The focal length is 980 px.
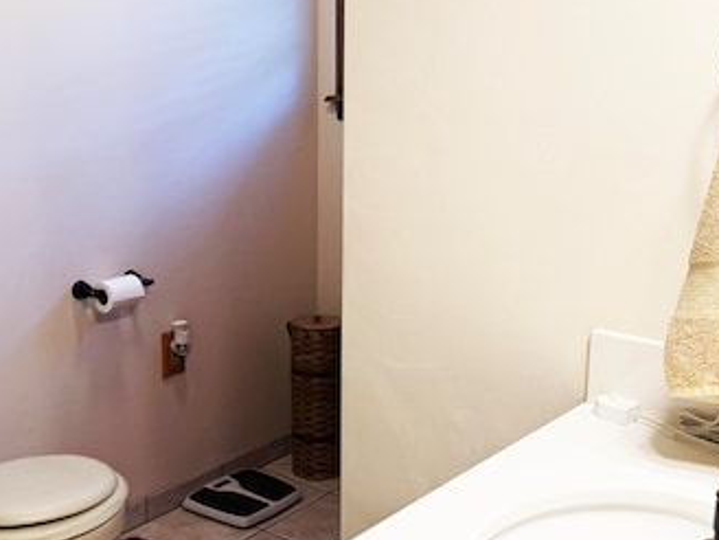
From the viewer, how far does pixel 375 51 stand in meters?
1.66

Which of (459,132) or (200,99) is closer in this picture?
(459,132)

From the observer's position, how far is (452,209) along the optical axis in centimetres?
162

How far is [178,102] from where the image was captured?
9.51 feet

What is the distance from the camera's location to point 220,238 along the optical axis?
3122 millimetres

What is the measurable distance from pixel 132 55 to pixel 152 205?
430mm

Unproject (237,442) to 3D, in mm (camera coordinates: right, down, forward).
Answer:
(-419, 592, 3377)

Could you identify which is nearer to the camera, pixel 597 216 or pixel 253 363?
pixel 597 216

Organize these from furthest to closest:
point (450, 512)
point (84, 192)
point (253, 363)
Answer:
1. point (253, 363)
2. point (84, 192)
3. point (450, 512)

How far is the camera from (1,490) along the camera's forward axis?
222cm

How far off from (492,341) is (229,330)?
1751 mm

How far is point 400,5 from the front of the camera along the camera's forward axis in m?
1.61

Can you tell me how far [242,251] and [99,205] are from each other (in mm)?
611

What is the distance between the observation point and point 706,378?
4.10ft

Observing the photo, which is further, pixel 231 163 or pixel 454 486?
pixel 231 163

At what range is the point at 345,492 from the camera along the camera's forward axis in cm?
185

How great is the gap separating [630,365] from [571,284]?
0.15m

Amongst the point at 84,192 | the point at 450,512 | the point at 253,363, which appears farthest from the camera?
the point at 253,363

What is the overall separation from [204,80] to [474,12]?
62.3 inches

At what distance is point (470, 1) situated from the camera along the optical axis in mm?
1534

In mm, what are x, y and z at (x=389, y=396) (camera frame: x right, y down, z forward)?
(52, 225, 1758)

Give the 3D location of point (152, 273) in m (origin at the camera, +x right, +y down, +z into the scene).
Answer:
(-0.62, 0.01, 2.92)

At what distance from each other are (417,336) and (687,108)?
59 centimetres
